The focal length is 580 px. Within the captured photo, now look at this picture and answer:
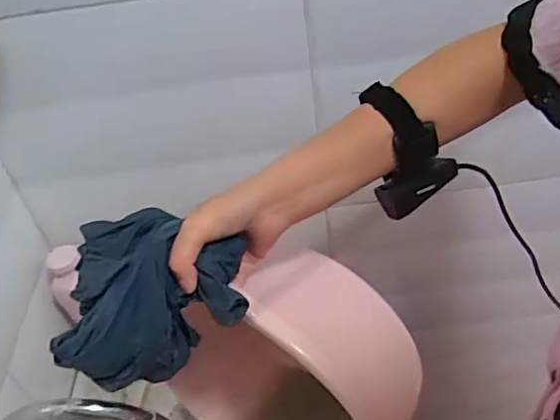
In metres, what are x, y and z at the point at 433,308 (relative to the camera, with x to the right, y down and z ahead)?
(0.261, 0.167, 0.972)

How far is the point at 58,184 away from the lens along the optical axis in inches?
28.88

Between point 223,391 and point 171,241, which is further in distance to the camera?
point 223,391

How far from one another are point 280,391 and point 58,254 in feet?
1.09

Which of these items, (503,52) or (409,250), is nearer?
(503,52)

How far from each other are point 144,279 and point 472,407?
1062 mm

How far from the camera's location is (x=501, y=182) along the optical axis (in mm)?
774

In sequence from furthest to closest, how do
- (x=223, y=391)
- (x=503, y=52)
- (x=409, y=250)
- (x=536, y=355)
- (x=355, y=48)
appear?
(x=536, y=355)
(x=409, y=250)
(x=223, y=391)
(x=355, y=48)
(x=503, y=52)

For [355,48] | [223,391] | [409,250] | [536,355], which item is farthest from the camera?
[536,355]

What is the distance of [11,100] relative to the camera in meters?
0.65

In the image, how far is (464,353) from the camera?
1.09m

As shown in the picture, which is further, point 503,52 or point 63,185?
point 63,185

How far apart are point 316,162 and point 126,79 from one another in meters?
0.30

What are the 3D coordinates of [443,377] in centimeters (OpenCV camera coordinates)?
(33.1, 34.0, 115.8)

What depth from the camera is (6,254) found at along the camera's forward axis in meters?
0.70

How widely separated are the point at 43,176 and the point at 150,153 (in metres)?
0.13

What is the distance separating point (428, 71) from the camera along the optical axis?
45.7 centimetres

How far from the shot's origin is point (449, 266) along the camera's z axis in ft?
2.92

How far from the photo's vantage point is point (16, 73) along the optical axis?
635 millimetres

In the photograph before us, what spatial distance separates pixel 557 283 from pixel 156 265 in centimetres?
73.5

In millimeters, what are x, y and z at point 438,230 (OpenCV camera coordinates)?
(227, 29, 820)

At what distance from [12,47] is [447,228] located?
1.929 feet

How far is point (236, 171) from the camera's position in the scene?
0.76m
